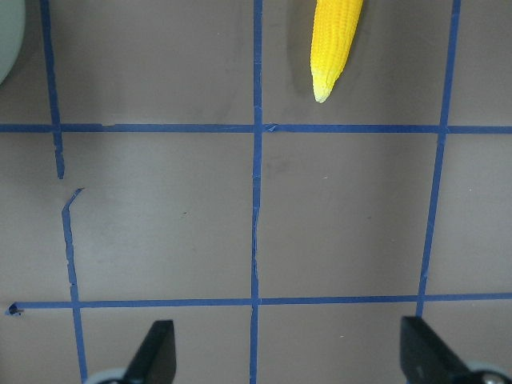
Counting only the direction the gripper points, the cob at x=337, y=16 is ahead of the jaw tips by 0.27 metres.
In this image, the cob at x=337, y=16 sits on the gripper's right.
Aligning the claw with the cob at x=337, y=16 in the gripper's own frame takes 0.07 metres right and 0.22 metres up.
